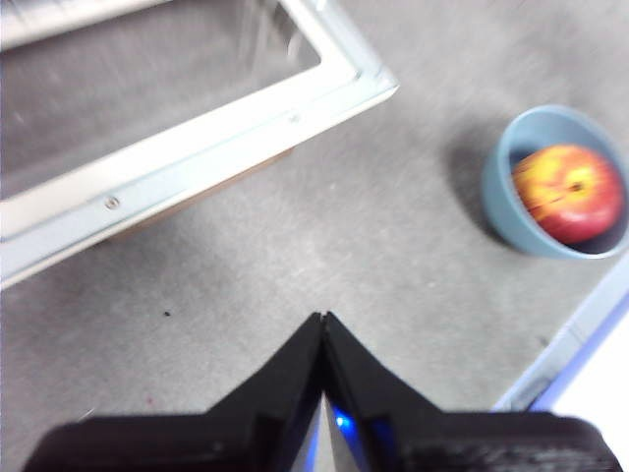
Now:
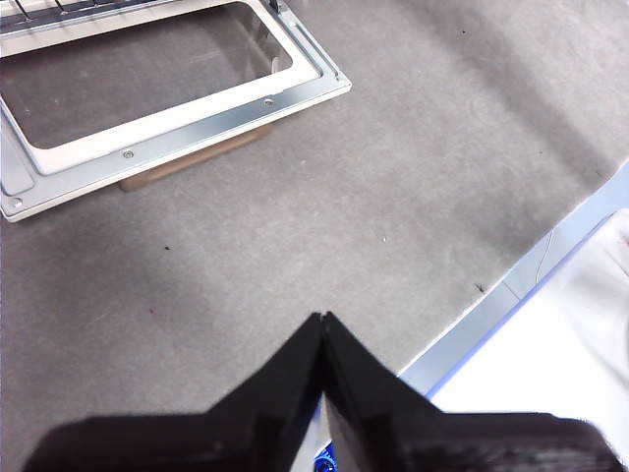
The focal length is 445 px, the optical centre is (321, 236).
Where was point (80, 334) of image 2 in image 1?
hidden
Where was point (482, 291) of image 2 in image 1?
[544, 344]
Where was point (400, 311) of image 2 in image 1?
[451, 378]
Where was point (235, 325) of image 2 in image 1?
hidden
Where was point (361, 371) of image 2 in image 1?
on the gripper
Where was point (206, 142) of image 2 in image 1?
[214, 180]
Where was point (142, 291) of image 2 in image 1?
[137, 375]
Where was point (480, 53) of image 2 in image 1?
[542, 30]
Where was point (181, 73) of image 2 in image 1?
[179, 70]
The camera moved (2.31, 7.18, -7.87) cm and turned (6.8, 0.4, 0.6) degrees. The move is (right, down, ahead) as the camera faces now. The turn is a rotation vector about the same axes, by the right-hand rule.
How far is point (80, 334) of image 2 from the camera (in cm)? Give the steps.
Match in image 1: hidden, so can't triangulate
Depth by eye ~ 30.4 cm
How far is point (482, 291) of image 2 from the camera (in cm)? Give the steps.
Match in image 1: (544, 344)
Lens distortion: small
With the camera's turn undone = (544, 344) rotated by (-6.8, -0.4, -0.6) degrees = (550, 399)
Parallax in y = 399 - 291 = 108 px
Pixels from centre = 399 - 236 = 163 px
Depth = (focal length * move down - pixels from centre * move ahead) / parallax = (445 * 7.18 - 163 * (-7.87)) / 108 = (3195.1 - (-1282.81)) / 108 = 4477.91 / 108 = 41.5 cm
